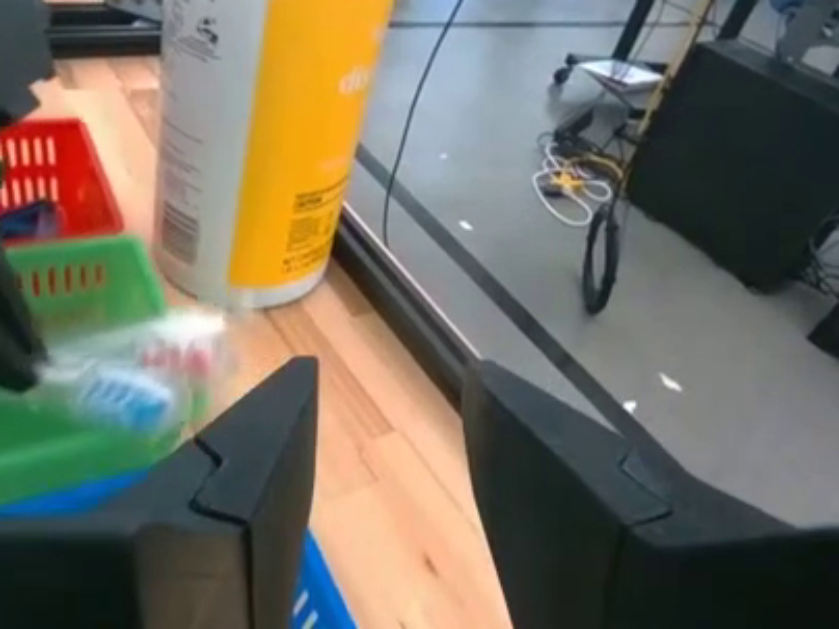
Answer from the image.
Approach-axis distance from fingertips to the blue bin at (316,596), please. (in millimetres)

70mm

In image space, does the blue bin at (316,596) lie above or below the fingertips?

below

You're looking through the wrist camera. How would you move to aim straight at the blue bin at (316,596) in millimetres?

19mm left; 120mm down

